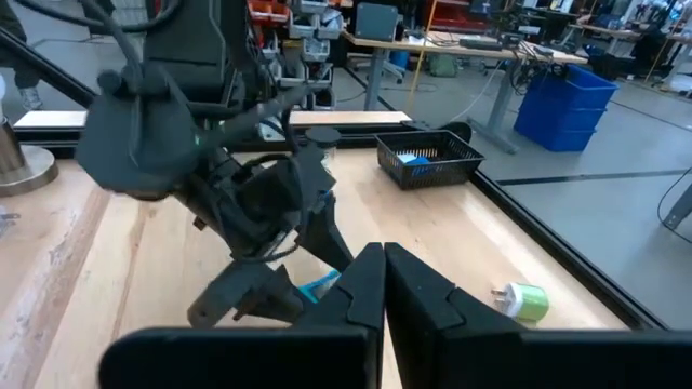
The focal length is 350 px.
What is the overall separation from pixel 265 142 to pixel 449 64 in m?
4.378

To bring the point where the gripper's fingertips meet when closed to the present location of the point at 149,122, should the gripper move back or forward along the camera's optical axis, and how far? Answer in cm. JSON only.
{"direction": "forward", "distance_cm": 9.3}

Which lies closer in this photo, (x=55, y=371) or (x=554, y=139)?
(x=55, y=371)

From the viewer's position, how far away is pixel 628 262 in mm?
1857

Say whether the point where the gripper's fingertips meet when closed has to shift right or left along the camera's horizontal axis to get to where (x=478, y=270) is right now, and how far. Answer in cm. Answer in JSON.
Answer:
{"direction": "right", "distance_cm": 14.6}

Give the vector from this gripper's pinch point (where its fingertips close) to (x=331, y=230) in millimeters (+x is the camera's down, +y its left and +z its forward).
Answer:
(14, 26, 224)

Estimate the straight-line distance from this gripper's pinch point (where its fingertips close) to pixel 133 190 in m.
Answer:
0.156

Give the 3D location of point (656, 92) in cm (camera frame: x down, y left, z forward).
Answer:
(-155.7, -463.2, 520.7)

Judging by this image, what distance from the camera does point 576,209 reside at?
2248 millimetres

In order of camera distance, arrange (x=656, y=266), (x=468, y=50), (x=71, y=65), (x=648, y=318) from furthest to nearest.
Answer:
(x=71, y=65)
(x=468, y=50)
(x=656, y=266)
(x=648, y=318)

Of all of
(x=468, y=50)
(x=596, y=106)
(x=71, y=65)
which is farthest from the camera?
(x=71, y=65)

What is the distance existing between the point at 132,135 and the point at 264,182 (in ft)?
0.300

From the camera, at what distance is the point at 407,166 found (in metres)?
0.514

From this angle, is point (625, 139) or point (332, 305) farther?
point (625, 139)

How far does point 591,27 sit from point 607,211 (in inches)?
143.94

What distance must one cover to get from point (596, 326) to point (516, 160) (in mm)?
2635

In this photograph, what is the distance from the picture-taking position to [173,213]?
0.437m

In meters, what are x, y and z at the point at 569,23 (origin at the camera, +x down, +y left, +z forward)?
(-2.047, -2.622, 4.108)

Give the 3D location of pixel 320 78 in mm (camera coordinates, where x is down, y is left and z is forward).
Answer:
(-728, 165, 2164)

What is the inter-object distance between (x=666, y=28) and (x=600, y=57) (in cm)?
94.5

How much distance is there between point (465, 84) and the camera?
164.01 inches

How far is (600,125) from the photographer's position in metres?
3.692

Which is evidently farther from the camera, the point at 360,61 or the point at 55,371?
the point at 360,61

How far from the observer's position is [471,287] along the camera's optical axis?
0.392 m

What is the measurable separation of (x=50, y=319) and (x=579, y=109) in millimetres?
3329

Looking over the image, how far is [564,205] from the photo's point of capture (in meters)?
2.269

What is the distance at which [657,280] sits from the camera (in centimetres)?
176.6
